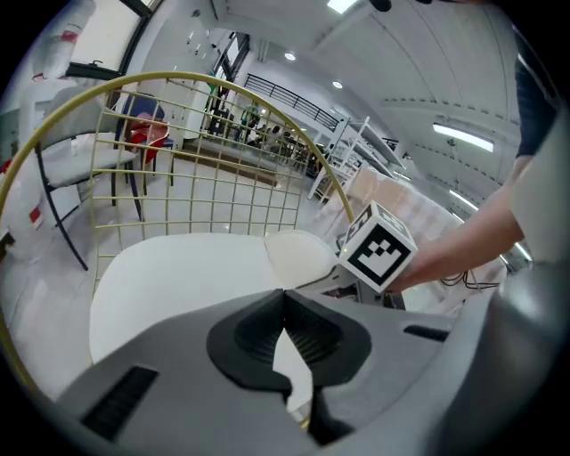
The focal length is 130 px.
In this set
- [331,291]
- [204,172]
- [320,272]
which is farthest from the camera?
[204,172]

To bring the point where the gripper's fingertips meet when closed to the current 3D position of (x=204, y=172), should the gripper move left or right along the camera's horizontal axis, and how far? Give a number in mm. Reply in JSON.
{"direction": "left", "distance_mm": 1121}

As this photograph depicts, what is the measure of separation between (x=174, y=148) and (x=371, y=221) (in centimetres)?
253.0

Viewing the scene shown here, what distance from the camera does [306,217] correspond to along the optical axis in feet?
6.323

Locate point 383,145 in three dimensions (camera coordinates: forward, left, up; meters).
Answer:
(2.456, -2.343, 1.906)

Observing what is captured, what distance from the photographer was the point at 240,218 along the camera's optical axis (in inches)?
46.40

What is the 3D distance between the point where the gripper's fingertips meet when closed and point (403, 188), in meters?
0.670

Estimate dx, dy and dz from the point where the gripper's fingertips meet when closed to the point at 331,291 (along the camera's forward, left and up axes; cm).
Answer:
(6.4, -6.0, -3.9)

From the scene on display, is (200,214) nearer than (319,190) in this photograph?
Yes

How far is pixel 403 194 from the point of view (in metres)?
0.466

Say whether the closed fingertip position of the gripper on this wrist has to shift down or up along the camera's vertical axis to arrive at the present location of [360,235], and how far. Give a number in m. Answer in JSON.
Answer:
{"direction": "up", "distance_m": 0.044}

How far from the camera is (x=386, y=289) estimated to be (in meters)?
0.148

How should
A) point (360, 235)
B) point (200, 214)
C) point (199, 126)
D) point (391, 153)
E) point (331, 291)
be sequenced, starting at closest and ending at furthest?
point (360, 235), point (331, 291), point (200, 214), point (199, 126), point (391, 153)

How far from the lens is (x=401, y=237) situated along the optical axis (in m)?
0.115

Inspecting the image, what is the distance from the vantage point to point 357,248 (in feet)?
0.440

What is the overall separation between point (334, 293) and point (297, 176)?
2996mm

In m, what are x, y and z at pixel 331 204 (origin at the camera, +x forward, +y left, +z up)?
(0.839, -0.311, 0.144)

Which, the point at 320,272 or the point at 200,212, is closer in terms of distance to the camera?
the point at 320,272

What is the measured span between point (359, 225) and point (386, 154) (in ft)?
14.158

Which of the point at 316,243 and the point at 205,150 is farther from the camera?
the point at 205,150

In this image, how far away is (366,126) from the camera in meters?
2.084

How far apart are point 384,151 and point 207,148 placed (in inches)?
162.72

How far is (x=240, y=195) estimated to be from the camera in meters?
1.535

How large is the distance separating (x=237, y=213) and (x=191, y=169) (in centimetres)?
113.7

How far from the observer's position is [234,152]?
2.404 metres

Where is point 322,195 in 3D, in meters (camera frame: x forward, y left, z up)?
(3.040, -0.916, 0.728)

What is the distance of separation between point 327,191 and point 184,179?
2.674m
